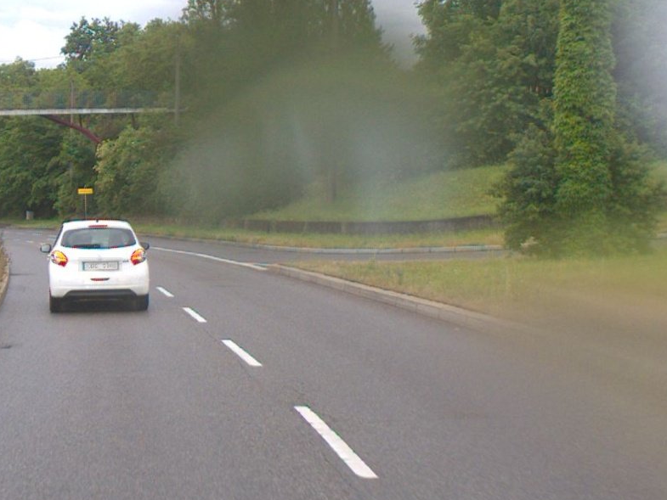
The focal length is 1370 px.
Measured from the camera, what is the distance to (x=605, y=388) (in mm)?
12415

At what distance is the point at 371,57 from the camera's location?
3134 inches

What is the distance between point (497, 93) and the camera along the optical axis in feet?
169

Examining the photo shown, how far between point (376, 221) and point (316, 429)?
124ft

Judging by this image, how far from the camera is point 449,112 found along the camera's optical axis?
52745 millimetres

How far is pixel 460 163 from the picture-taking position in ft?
173

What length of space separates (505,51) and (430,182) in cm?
542

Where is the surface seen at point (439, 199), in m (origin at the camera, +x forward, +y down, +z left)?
(48.10, -1.66, -3.62)

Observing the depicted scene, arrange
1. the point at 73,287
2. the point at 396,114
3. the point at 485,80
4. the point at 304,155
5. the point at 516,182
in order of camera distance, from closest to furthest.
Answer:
1. the point at 73,287
2. the point at 516,182
3. the point at 485,80
4. the point at 396,114
5. the point at 304,155

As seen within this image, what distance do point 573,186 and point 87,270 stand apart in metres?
12.0

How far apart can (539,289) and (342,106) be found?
169 feet

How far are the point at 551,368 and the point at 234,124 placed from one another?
5530 cm

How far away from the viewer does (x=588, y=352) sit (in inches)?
569

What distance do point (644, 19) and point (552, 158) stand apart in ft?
80.0

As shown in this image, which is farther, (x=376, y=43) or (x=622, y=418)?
(x=376, y=43)

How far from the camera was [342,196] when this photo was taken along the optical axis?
58.0m

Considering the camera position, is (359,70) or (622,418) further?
(359,70)

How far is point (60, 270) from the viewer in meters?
21.6

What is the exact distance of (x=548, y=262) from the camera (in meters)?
25.9

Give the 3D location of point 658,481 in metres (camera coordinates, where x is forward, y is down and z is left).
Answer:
(8.27, 1.28, -1.86)

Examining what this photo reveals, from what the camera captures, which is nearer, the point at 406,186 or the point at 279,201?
the point at 406,186

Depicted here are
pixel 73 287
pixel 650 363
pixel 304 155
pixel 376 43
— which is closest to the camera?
pixel 650 363

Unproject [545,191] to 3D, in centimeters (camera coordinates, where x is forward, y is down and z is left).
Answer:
(3023, -121, -450)
